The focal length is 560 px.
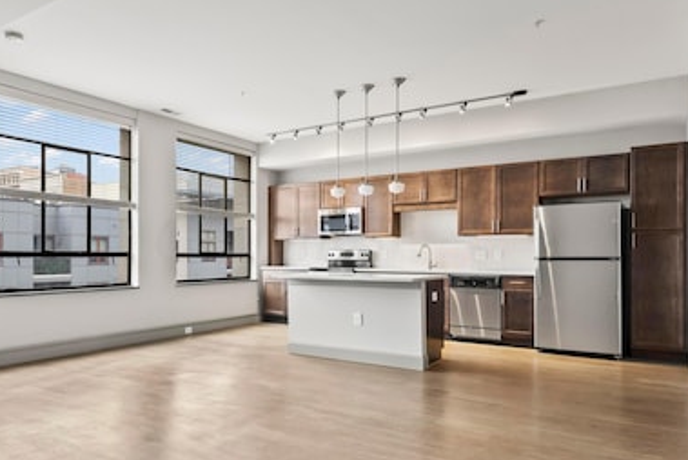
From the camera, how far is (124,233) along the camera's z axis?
21.2 feet

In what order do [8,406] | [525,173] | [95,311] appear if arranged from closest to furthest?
[8,406], [95,311], [525,173]

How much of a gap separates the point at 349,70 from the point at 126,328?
3860 mm

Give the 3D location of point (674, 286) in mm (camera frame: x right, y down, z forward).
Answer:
(3221, 562, 6004)

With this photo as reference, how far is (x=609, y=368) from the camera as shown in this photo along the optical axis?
18.8ft

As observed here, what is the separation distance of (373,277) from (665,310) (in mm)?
2959

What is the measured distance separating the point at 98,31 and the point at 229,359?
3309 millimetres

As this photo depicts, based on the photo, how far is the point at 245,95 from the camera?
6160mm

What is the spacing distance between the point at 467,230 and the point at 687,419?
12.4 ft

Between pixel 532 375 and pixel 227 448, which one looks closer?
pixel 227 448

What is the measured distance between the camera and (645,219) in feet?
19.9

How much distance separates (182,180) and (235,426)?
4.75 m

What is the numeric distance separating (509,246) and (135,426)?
218 inches

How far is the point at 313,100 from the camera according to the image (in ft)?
21.2

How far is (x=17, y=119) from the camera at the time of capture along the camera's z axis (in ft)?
17.3

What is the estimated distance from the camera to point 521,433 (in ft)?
11.6

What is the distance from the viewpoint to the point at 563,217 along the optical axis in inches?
258

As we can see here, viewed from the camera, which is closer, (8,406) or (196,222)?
(8,406)

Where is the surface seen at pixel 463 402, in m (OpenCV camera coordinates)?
(0.85, 1.26, 4.21)

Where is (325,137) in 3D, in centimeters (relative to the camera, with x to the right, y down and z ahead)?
(-31, -137, 829)

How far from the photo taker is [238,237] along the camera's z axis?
876 centimetres

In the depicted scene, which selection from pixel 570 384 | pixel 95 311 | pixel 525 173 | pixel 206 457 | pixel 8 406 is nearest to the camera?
pixel 206 457

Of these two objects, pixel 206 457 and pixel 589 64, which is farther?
pixel 589 64
